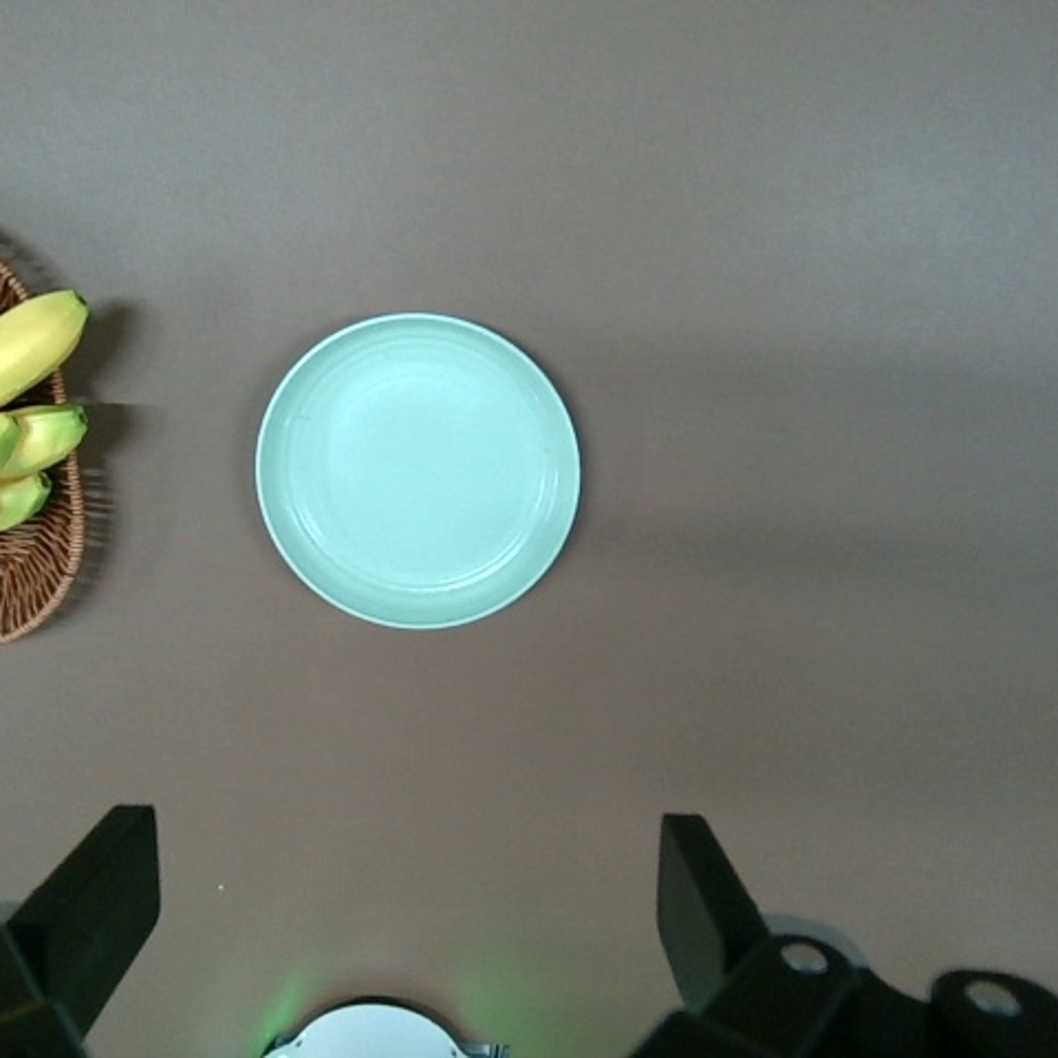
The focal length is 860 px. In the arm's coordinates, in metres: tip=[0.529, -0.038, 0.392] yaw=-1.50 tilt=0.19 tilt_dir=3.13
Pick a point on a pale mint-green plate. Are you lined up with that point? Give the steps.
Pale mint-green plate: at (419, 450)
Going straight down, the gripper lands at: (455, 467)
Error right in the image ≈ -0.022 m
Error up in the image ≈ 0.011 m
Image right, in the arm's axes = (cos(yaw), sin(yaw)) = (cos(-1.50), sin(-1.50)) = (0.071, -0.997)
Image up, in the arm's axes = (-sin(yaw), cos(yaw)) = (0.997, 0.071)
Move = error right * image right + error up * image up = -0.022 * (0.071, -0.997) + 0.011 * (0.997, 0.071) = (0.009, 0.023) m
Goal = tip + move = (0.529, -0.038) + (0.009, 0.023) = (0.538, -0.015) m
Distance to move = sqrt(0.009^2 + 0.023^2) = 0.025 m
Lined up (within 0.02 m)? 0.025 >= 0.02, so no
